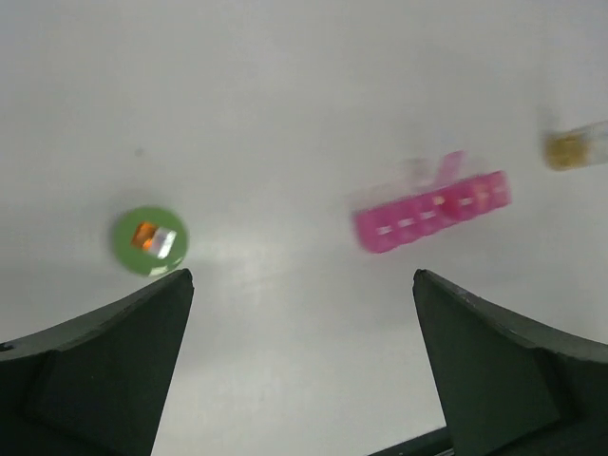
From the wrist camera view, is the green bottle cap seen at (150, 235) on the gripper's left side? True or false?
True.
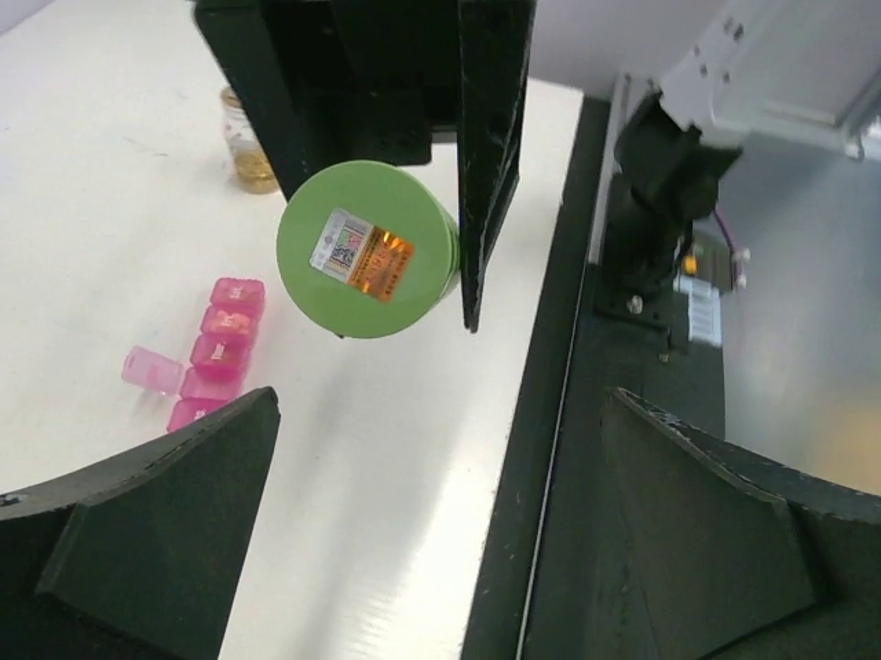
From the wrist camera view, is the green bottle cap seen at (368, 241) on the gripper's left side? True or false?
True.
